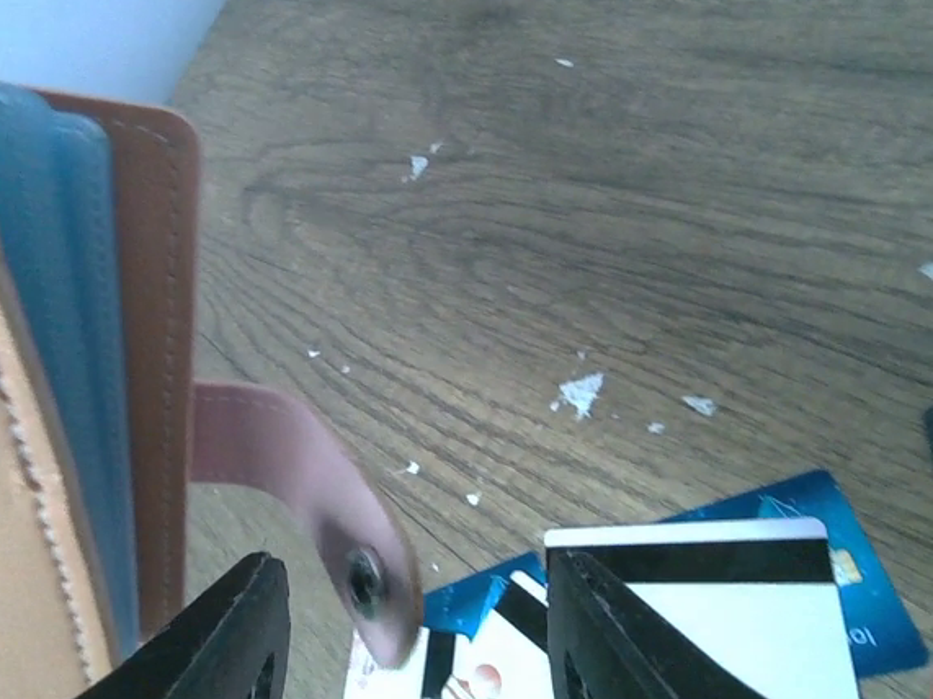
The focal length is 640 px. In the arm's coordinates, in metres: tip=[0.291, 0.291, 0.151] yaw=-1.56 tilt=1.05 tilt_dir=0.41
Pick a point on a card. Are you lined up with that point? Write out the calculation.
Card: pixel (888, 645)
Where the gripper would land if it went straight down: (417, 590)
Gap right in the image: about 0.056 m
Gap up in the image: about -0.002 m
Image right, in the arm's axes = (cos(yaw), sin(yaw)) = (cos(-1.56), sin(-1.56)) = (0.011, -1.000)
Image up, in the arm's axes = (-sin(yaw), cos(yaw)) = (1.000, 0.011)
Move = gap right * image right + gap up * image up = 0.056 * (0.011, -1.000) + (-0.002) * (1.000, 0.011) = (-0.001, -0.056) m
Goal = tip + move = (0.291, 0.291) + (-0.001, -0.056) = (0.290, 0.235) m
Length of the move = sqrt((-0.001)^2 + (-0.056)^2) = 0.056 m
Lined up (within 0.02 m)? 0.056 >= 0.02, so no
